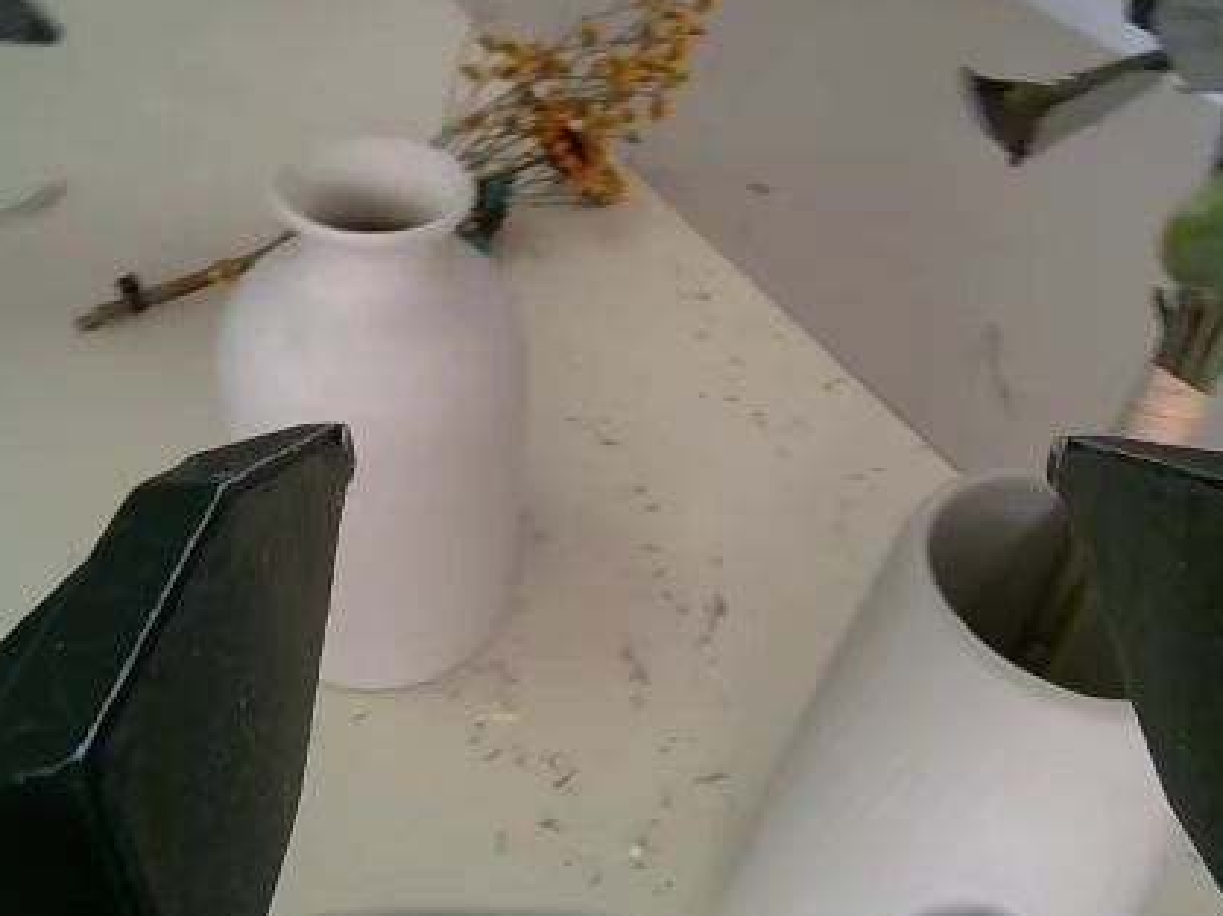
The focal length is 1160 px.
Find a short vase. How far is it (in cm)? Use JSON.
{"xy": [373, 396], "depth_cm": 26.2}
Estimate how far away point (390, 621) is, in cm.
30.2
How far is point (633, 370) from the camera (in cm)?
45.4
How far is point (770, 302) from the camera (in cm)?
50.5
